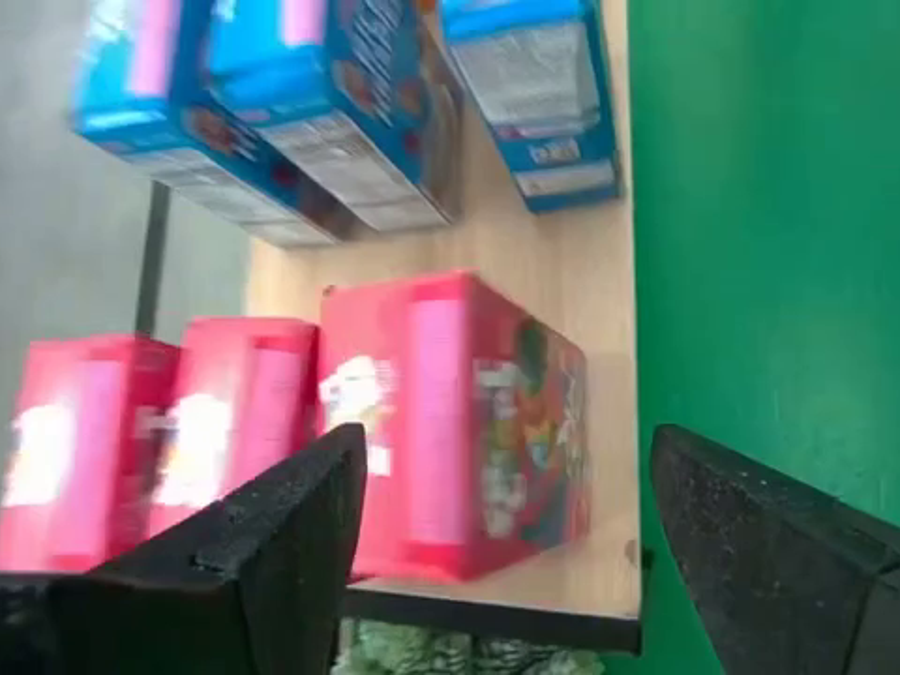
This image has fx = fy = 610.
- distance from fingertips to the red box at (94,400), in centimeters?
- 13.2 centimeters
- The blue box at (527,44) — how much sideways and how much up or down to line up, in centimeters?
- 0.9 centimeters right and 7.5 centimeters up
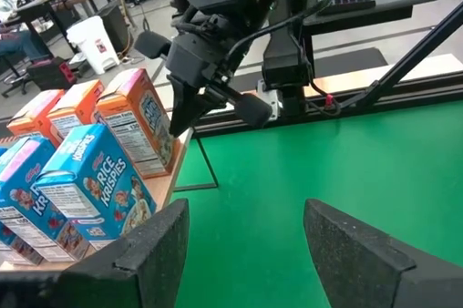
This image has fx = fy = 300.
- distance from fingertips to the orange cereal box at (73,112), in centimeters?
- 29.5 centimeters
